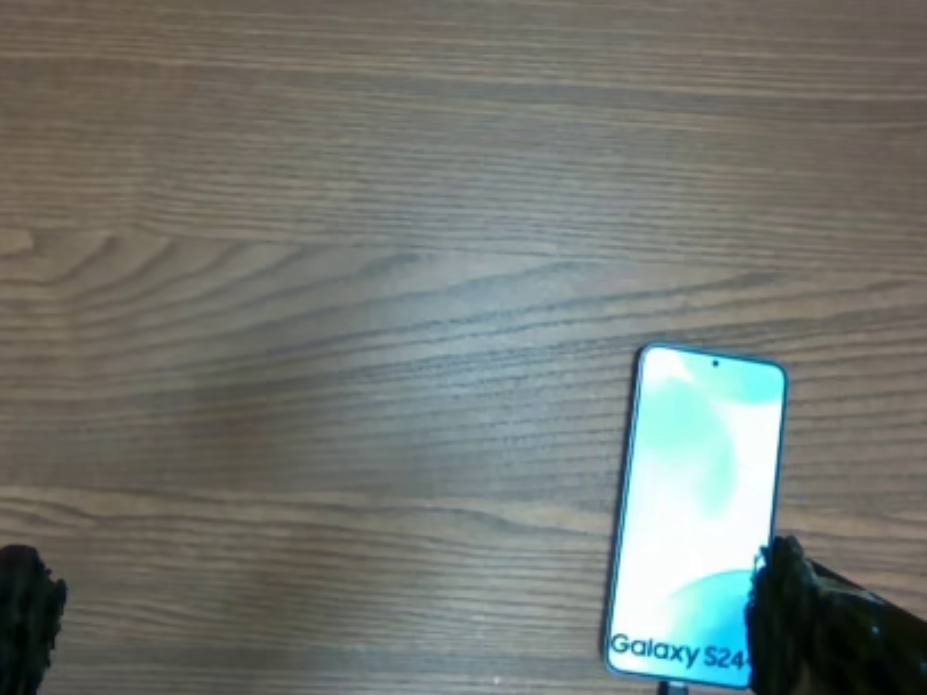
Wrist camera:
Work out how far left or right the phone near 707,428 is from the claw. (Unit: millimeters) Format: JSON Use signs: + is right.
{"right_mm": 144}
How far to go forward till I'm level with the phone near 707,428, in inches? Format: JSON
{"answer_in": 9.1}
